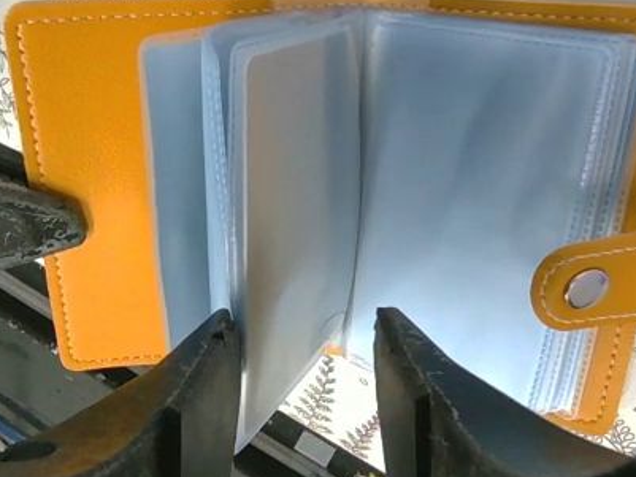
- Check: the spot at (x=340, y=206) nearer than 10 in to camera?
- Yes.
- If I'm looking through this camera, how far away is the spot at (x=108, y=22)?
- 5.7 in.
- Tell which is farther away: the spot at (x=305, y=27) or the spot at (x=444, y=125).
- The spot at (x=444, y=125).
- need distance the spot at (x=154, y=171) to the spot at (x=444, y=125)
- 2.7 in.
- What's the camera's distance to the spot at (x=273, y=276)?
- 5.9 in.
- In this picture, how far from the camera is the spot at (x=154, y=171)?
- 5.7 in.
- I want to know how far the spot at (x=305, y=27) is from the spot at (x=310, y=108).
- 0.6 in.
